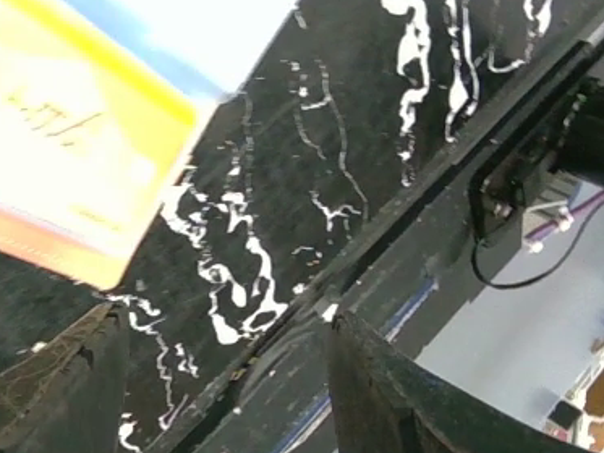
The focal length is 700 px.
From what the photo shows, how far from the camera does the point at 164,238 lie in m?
0.272

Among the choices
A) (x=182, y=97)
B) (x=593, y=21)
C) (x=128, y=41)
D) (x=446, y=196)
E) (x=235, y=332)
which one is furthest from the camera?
(x=593, y=21)

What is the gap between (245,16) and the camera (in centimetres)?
23.9

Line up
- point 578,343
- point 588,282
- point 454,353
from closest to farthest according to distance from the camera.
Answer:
point 454,353 < point 588,282 < point 578,343

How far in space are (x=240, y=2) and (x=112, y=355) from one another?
146mm

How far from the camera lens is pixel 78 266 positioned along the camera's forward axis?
0.235 metres

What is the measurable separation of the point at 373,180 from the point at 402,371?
26.1 centimetres

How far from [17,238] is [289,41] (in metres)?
0.131

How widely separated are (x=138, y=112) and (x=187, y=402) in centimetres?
16.2

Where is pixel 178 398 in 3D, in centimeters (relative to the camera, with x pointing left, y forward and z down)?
(5.8, 32.3, 8.1)

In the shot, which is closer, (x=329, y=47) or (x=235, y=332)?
(x=329, y=47)

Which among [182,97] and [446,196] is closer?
[182,97]

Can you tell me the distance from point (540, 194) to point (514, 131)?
80mm

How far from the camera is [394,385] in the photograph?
100 mm

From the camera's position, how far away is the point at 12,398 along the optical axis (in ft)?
0.292

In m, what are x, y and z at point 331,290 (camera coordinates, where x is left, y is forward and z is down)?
(-0.015, 0.381, 0.034)

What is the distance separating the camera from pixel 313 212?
13.26 inches

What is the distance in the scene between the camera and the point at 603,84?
0.488 meters

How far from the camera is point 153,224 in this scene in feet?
0.866

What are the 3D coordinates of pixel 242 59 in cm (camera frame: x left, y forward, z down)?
(2.1, 24.5, -5.9)

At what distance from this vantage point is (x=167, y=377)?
0.311 meters

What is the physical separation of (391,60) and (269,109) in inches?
2.98

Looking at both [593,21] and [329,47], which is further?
[593,21]
